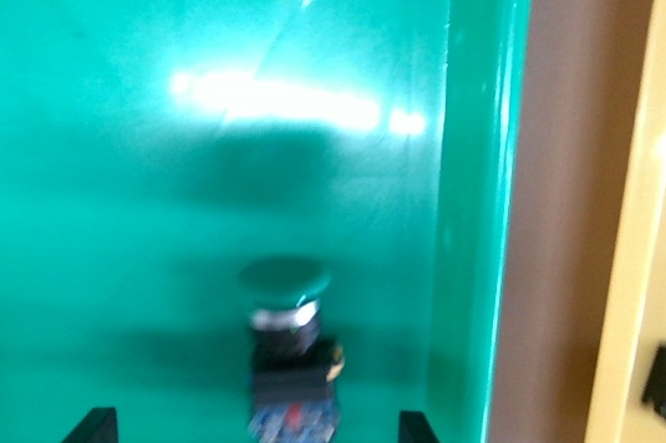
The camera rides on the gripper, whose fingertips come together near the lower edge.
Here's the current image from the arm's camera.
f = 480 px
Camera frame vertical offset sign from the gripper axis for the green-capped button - Up.
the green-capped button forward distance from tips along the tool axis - 5.3 centimeters.
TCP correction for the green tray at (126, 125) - Left 5.8 centimeters and up 10.6 centimeters.
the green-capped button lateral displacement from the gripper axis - Right 0.5 centimeters.
